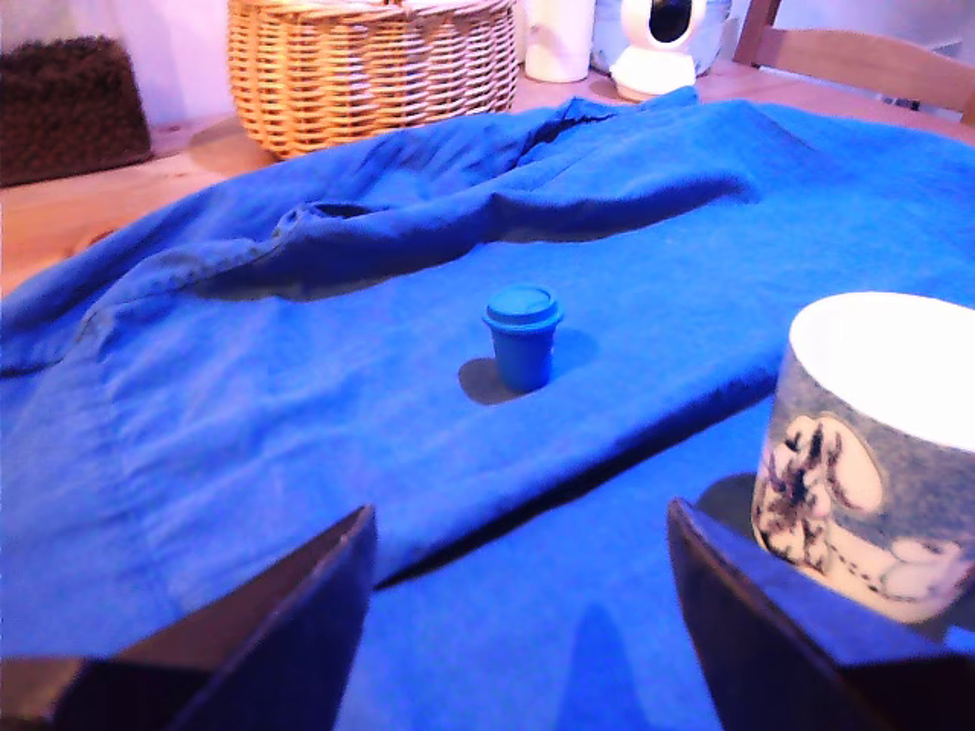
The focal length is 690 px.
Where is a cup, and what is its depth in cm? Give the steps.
Pixel: (523, 316)
Edges: (514, 284), (543, 384)
Apparent size = sqrt((543 - 514)**2 + (384 - 284)**2) = 104 px
Physical size ~ 4.8 cm
Depth = focal length * physical size / apparent size = 690 * 4.8 / 104 = 31.8 cm
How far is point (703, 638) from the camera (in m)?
0.108
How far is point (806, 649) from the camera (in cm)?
7.8
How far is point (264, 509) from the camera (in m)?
0.251
